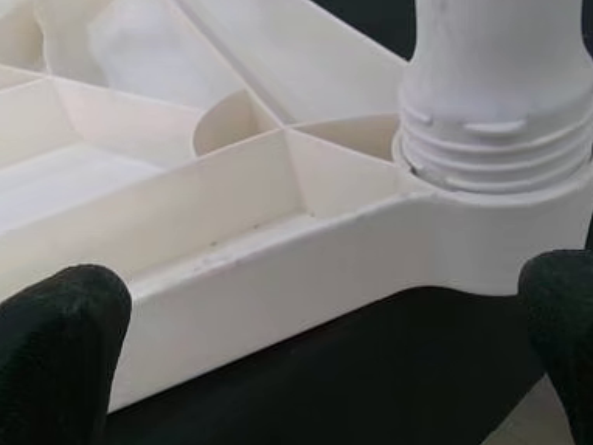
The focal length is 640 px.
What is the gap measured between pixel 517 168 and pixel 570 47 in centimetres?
3.3

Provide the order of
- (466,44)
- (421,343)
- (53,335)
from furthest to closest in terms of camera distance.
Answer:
(421,343)
(466,44)
(53,335)

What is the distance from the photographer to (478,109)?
0.544 feet

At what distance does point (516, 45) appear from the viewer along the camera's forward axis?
0.508 feet

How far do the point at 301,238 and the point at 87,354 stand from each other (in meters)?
0.102

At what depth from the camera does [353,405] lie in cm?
21.1

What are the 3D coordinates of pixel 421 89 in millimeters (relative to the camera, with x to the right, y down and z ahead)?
(34, -37, 174)

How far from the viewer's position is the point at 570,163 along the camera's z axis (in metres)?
0.175

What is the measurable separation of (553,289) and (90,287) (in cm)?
6.6

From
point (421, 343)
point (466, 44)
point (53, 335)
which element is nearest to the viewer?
point (53, 335)

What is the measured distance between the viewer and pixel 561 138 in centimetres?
16.9

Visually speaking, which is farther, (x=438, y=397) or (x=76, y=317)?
(x=438, y=397)

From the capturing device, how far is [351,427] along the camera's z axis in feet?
0.701

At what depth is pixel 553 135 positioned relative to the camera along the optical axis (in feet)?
0.551

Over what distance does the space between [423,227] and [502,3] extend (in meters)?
0.067

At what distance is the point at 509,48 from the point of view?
15.5 centimetres

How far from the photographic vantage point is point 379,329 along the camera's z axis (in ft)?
0.669

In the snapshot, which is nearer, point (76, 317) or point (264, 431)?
point (76, 317)

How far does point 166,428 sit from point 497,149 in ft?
0.406

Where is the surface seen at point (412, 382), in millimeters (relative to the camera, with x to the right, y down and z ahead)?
(40, 55, 221)

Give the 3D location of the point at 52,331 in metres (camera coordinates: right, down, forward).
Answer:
(-0.029, 0.013, 0.076)

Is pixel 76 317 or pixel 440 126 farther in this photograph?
pixel 440 126
